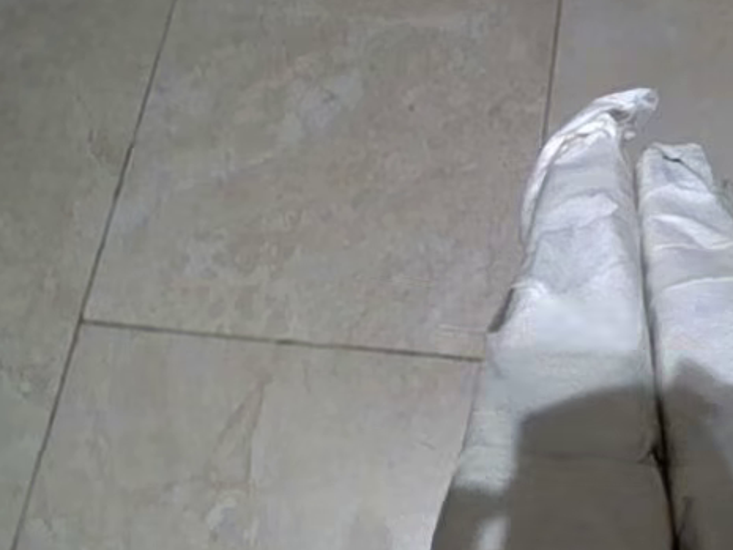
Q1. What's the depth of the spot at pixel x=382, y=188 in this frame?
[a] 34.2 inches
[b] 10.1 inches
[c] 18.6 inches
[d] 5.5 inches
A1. a

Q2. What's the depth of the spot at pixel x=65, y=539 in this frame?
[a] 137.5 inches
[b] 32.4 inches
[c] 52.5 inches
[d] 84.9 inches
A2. b

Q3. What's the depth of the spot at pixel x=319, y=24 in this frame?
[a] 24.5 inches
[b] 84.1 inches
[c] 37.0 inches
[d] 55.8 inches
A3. c

